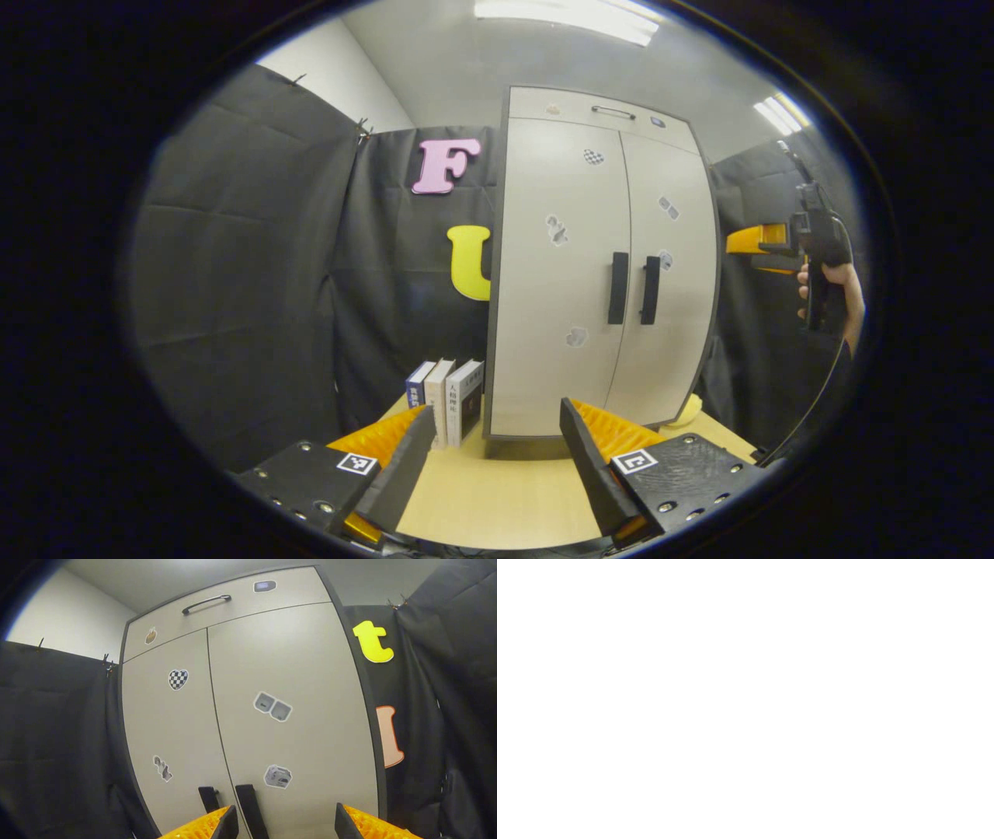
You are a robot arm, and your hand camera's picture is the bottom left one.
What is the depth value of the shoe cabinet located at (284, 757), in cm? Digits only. 29.9
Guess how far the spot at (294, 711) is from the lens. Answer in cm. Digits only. 30.7
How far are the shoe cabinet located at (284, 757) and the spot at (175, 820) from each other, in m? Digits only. 0.296
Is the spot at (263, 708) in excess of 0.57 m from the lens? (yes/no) No.
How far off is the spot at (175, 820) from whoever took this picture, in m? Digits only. 0.340
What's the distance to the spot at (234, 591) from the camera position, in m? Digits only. 0.381
